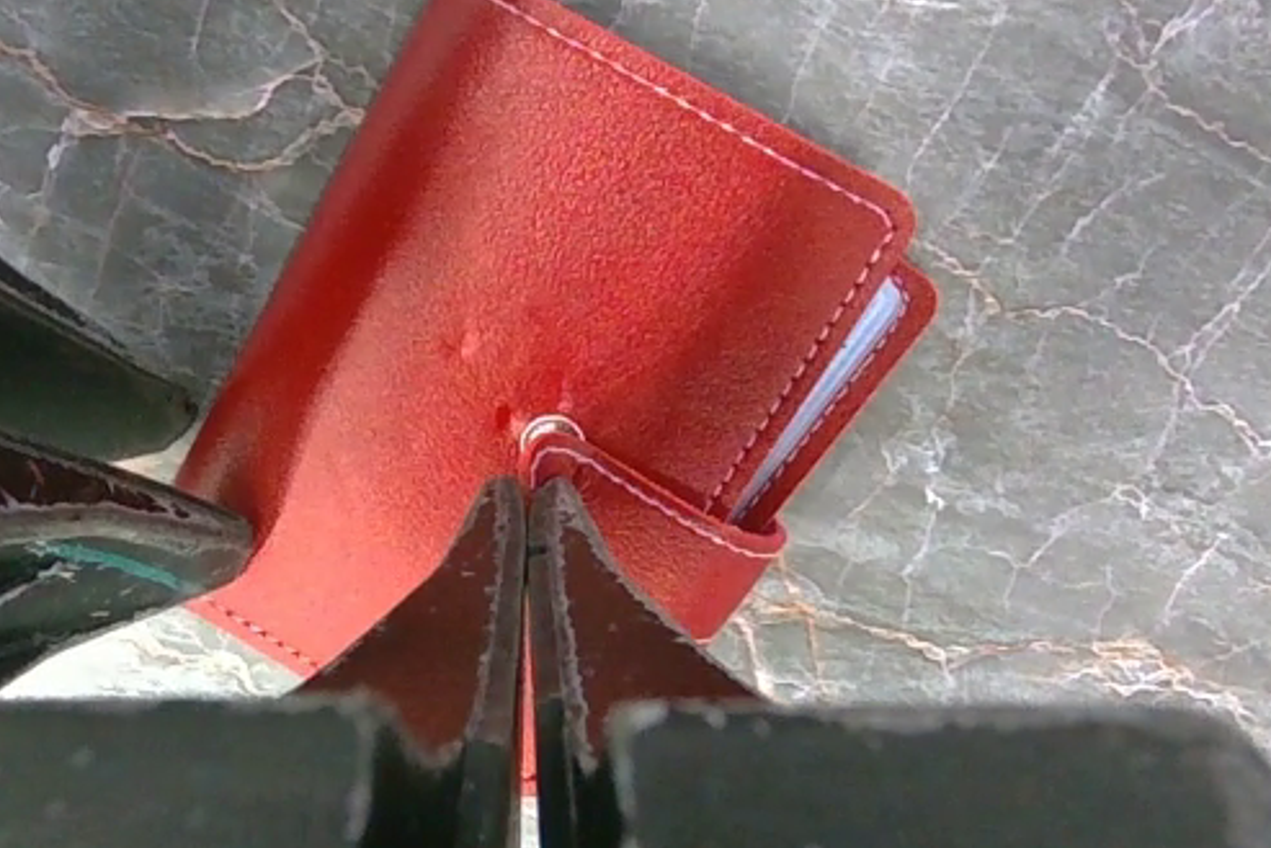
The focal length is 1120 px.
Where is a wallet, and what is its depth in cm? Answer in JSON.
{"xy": [604, 300], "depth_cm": 15.4}
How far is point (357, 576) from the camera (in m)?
0.169
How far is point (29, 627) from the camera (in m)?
0.139
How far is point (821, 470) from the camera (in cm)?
17.1
